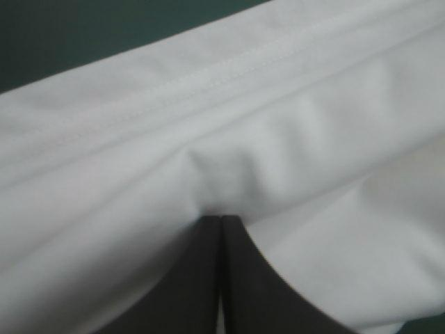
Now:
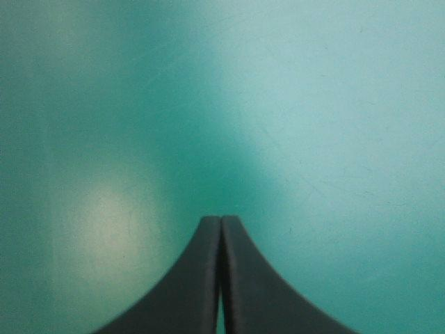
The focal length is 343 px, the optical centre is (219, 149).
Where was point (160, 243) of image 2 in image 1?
out of view
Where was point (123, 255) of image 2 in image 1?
out of view
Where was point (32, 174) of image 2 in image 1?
out of view
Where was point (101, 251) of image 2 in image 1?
out of view
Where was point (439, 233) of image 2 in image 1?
out of view
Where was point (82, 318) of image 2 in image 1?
out of view
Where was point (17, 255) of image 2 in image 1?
out of view
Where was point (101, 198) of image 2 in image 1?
out of view
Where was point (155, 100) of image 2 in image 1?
out of view
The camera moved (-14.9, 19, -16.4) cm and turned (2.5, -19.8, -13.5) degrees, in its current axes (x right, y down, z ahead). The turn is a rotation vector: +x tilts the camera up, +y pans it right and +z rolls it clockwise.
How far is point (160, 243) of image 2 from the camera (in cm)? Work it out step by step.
Match in image 1: out of view, so can't triangulate
Estimated depth ≈ 30.3 cm
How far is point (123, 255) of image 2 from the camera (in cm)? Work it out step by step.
Match in image 1: out of view, so can't triangulate
Estimated depth ≈ 30.5 cm
